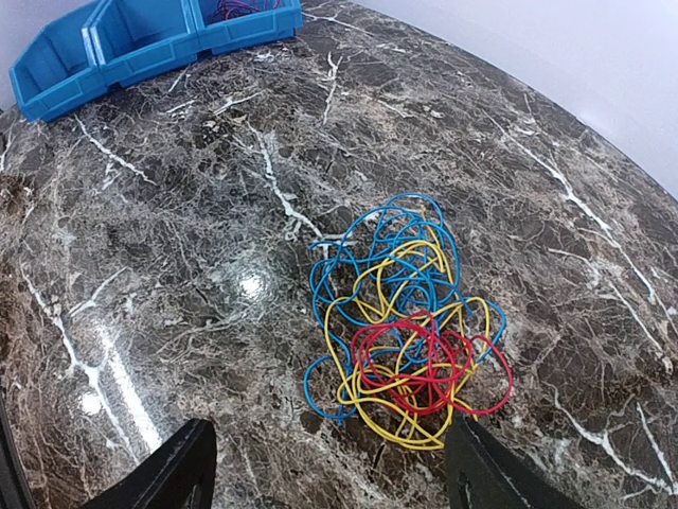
Would the point at (213, 364) be farther from the viewpoint than the point at (566, 113)?

No.

Please estimate how far the point at (250, 260) lies from the point at (281, 386). Report lengths in cm. A rough figure will do.

Roughly 10 cm.

If I'm looking through this camera, how far away is the point at (304, 341) in cm? A rough figure will do.

Roughly 25 cm.

